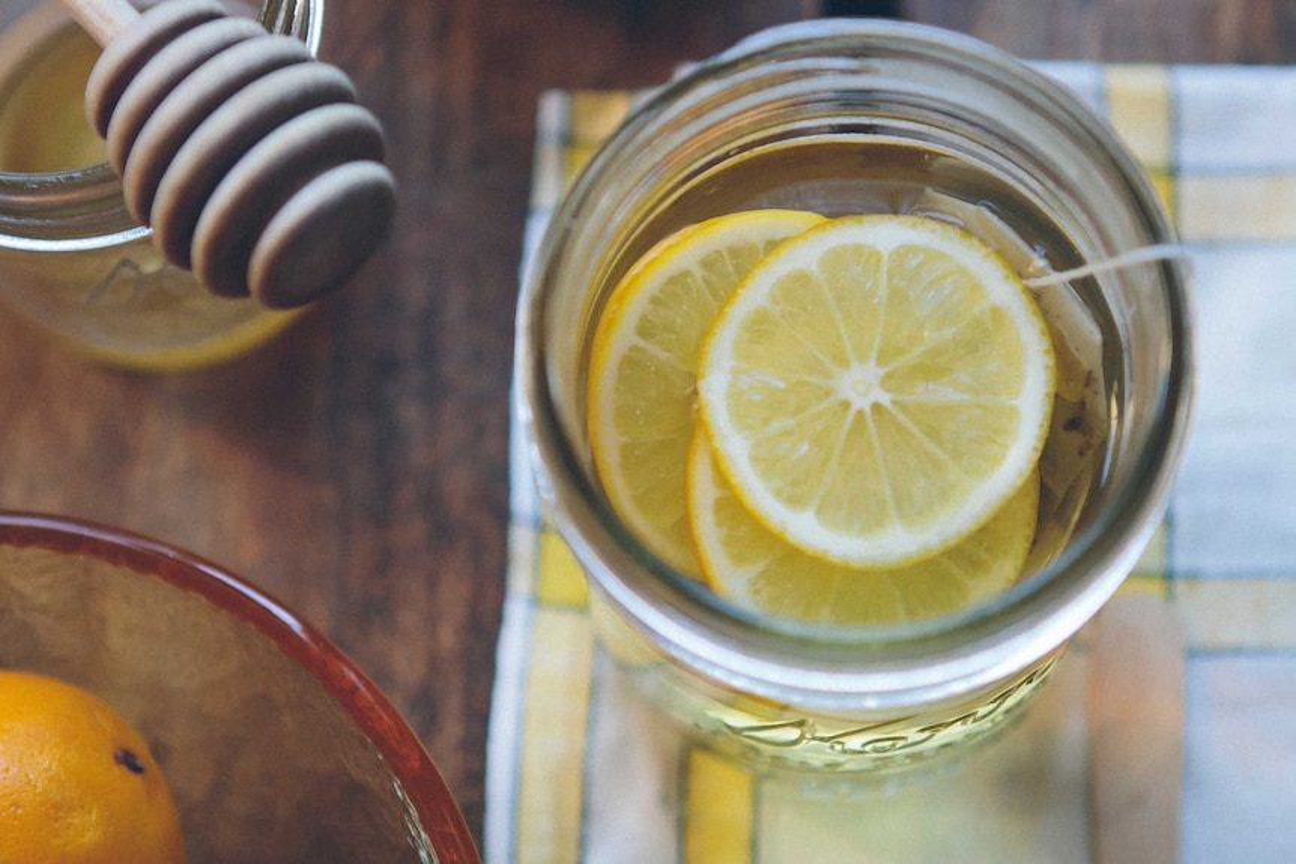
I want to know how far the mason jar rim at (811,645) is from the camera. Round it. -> ~25 centimetres
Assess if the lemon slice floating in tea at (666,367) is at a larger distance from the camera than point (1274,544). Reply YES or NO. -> NO
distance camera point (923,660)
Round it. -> ~25 centimetres
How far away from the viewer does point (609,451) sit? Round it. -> ~28 centimetres
